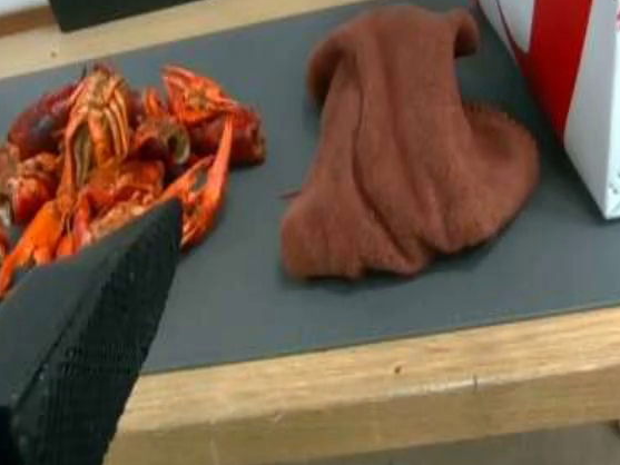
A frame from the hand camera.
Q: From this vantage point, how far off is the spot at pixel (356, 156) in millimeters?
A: About 249mm
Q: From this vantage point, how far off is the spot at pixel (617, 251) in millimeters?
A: About 220mm
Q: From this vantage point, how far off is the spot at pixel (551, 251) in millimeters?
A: About 230mm
